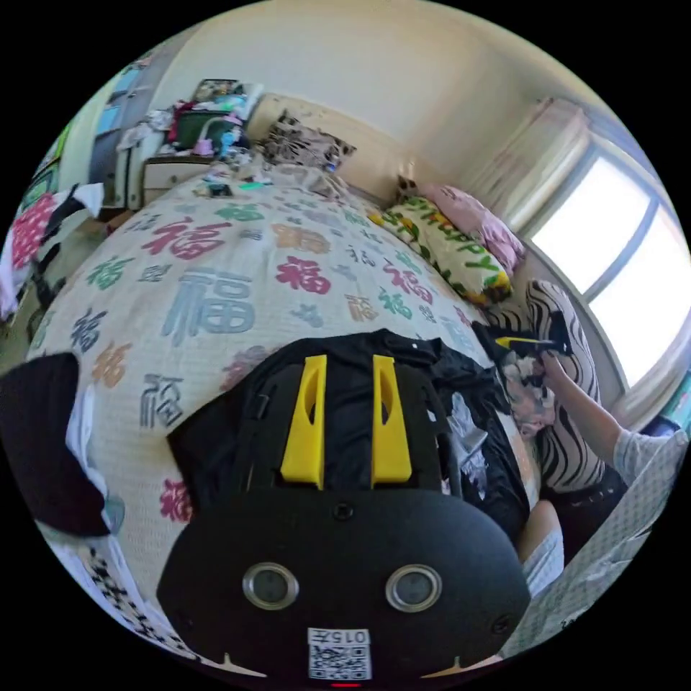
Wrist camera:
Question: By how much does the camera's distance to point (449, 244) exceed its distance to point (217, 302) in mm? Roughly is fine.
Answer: 657 mm

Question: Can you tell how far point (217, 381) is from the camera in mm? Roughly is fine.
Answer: 222 mm

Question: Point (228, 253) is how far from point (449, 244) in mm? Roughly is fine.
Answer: 1062 mm

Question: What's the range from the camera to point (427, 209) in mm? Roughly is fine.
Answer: 1082 mm

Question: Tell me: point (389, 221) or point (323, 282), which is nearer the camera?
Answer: Point (323, 282)

